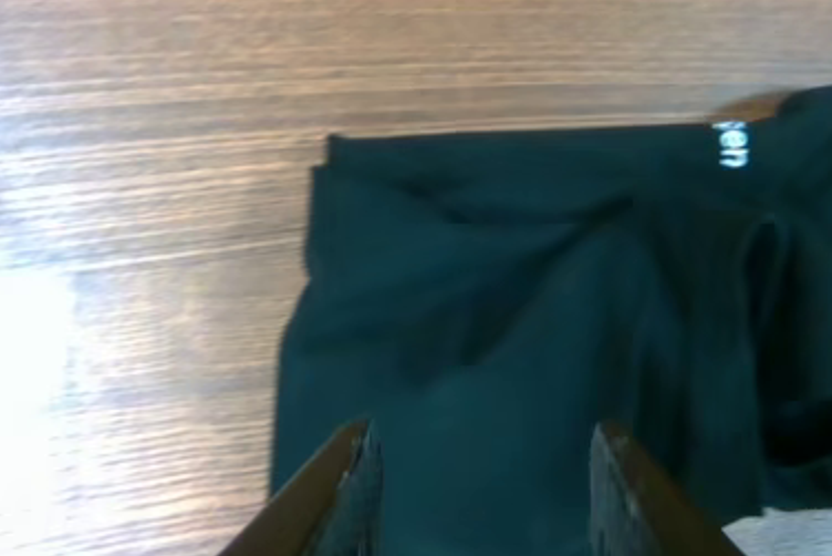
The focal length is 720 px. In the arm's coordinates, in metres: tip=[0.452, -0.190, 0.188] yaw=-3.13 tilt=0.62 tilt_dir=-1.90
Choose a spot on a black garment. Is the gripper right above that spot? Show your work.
Black garment: pixel (793, 309)
Where the gripper would land: (376, 349)
Error right in the image ~ 0.151 m
Error up in the image ~ 0.016 m
Image right, in the arm's axes = (cos(yaw), sin(yaw)) = (cos(-3.13), sin(-3.13)) = (-1.000, -0.012)
Image up, in the arm's axes = (-sin(yaw), cos(yaw)) = (0.012, -1.000)
Move = error right * image right + error up * image up = 0.151 * (-1.000, -0.012) + 0.016 * (0.012, -1.000) = (-0.151, -0.018) m
Goal = tip + move = (0.452, -0.190) + (-0.151, -0.018) = (0.301, -0.208) m
Length of the move = sqrt((-0.151)**2 + (-0.018)**2) = 0.152 m
Lined up (within 0.02 m)? 0.152 >= 0.02, so no
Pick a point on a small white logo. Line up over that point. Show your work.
Small white logo: pixel (729, 129)
Where the gripper would land: (376, 349)
Error right in the image ~ 0.142 m
Error up in the image ~ 0.089 m
Image right, in the arm's axes = (cos(yaw), sin(yaw)) = (cos(-3.13), sin(-3.13)) = (-1.000, -0.012)
Image up, in the arm's axes = (-sin(yaw), cos(yaw)) = (0.012, -1.000)
Move = error right * image right + error up * image up = 0.142 * (-1.000, -0.012) + 0.089 * (0.012, -1.000) = (-0.141, -0.091) m
Goal = tip + move = (0.452, -0.190) + (-0.141, -0.091) = (0.311, -0.281) m
Length of the move = sqrt((-0.141)**2 + (-0.091)**2) = 0.168 m
Lined up already (within 0.02 m)? 0.168 >= 0.02, so no
